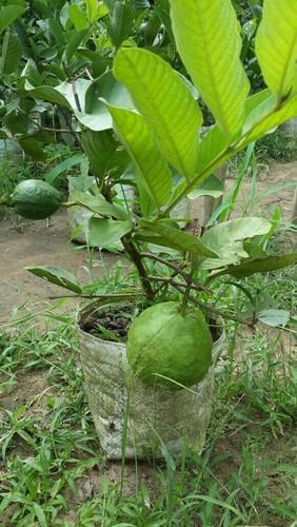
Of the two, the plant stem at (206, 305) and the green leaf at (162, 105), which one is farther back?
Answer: the plant stem
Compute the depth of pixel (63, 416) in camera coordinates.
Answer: 1.64 m
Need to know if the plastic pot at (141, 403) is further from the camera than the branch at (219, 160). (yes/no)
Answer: yes
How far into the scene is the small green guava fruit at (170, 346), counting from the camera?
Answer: 1.25 m
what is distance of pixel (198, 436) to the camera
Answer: 1.48 m
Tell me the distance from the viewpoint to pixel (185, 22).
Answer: 0.89 m
